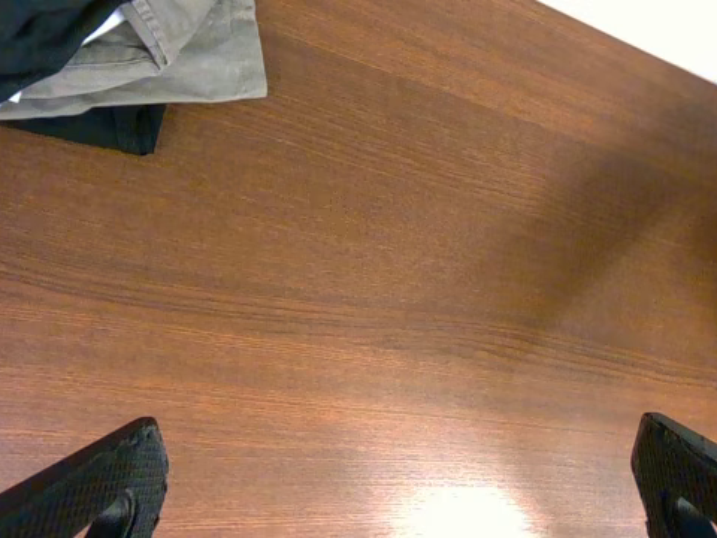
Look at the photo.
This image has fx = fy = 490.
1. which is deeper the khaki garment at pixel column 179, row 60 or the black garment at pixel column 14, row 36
the khaki garment
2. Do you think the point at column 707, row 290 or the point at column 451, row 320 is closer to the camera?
the point at column 451, row 320
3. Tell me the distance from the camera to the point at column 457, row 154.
around 512 mm
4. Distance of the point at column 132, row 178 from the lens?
around 422 mm
